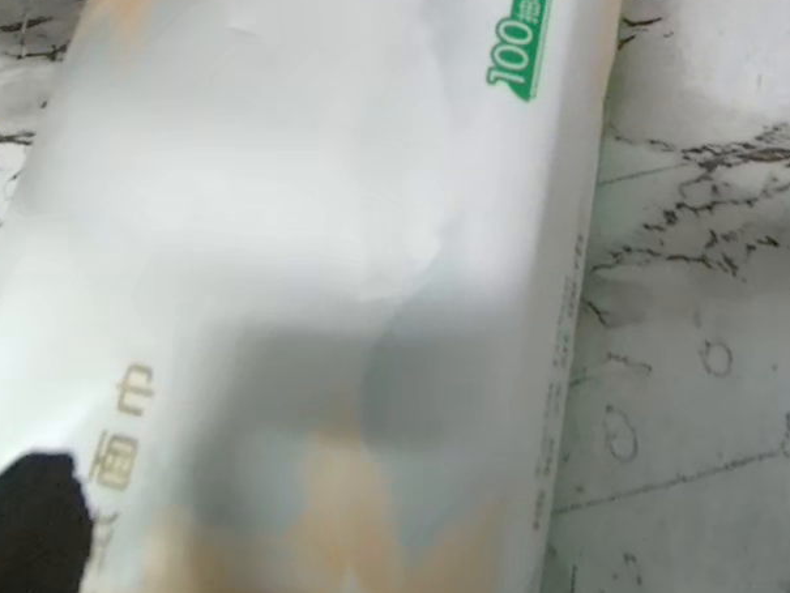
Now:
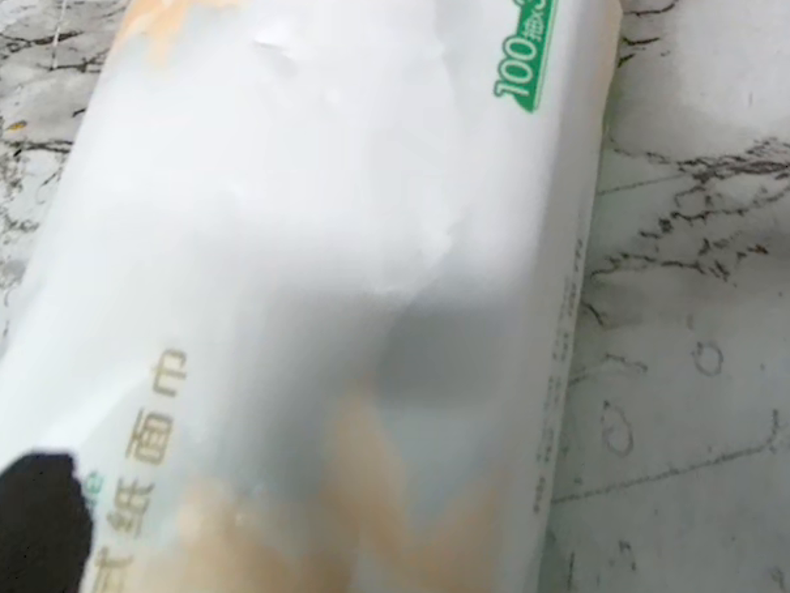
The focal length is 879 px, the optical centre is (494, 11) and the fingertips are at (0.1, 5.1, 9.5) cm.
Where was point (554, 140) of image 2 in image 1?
[551, 130]
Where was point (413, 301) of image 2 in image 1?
[400, 307]
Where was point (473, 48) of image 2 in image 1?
[464, 32]
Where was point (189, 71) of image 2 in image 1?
[158, 59]
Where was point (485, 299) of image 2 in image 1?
[478, 304]
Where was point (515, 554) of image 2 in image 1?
[513, 578]
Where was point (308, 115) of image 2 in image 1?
[286, 105]
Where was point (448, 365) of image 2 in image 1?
[438, 375]
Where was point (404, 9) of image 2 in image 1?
out of view
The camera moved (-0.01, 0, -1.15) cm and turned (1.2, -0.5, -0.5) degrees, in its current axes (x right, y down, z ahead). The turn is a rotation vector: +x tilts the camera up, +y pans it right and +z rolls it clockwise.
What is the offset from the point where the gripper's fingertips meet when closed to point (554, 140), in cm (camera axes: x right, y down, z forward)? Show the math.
In image 1: (551, 130)
Lens distortion: small
Corrected for the turn = (551, 130) rotated by (-1.2, 0.5, 0.5) degrees = (558, 149)
Disparity in y = 149 − 140 = 9 px, too small to triangulate
Depth ≈ 14.4 cm
Right of the camera = (x − centre x) × depth / focal length = (554 − 494) × 14.4 / 879 = 1.0 cm
Down from the camera = (y − centre y) × depth / focal length = (140 − 11) × 14.4 / 879 = 2.1 cm
Offset = (right, down, depth) − fingertips = (1.0, 2.1, 14.4) − (0.1, 5.1, 9.5) = (0.9, -3.0, 4.9) cm
Between the fingers? no
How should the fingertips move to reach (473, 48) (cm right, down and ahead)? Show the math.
In image 1: (464, 32)
Lens distortion: small
Corrected for the turn = (464, 32) rotated by (-1.2, 0.5, 0.5) degrees = (471, 50)
Disparity in x = 471 − 473 = -2 px, too small to triangulate
Depth ≈ 14.7 cm
Right of the camera = (x − centre x) × depth / focal length = (473 − 494) × 14.7 / 879 = -0.4 cm
Down from the camera = (y − centre y) × depth / focal length = (48 − 11) × 14.7 / 879 = 0.6 cm
Offset = (right, down, depth) − fingertips = (-0.4, 0.6, 14.7) − (0.1, 5.1, 9.5) = (-0.5, -4.5, 5.2) cm
Between the fingers? no
